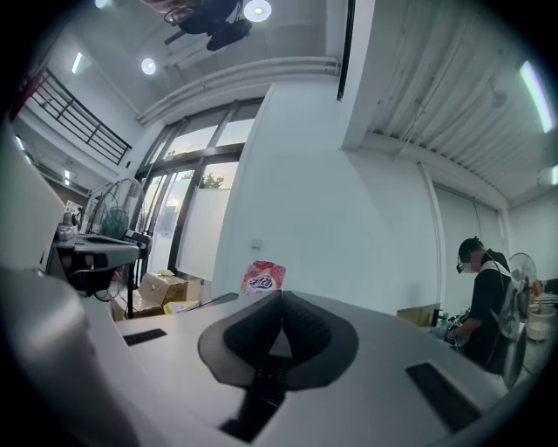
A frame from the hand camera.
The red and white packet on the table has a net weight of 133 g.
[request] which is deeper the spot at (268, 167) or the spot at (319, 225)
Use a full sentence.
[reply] Of the two, the spot at (268, 167) and the spot at (319, 225), the farther is the spot at (268, 167).
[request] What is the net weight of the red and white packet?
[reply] The red and white packet has a net weight of 133 g.
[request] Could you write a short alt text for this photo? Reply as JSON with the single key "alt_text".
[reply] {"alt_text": "Wide-angle view from a gripper over a pale table with a red and white packet, in a bright room with tall windows and a person in dark clothes on the right"}
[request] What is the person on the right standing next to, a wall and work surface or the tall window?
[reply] A wall and work surface
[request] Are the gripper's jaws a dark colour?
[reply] Yes, they're black.
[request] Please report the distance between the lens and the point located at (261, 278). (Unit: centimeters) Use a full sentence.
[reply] As far as I can tell, the point located at (261, 278) is 66 centimetres from the camera.
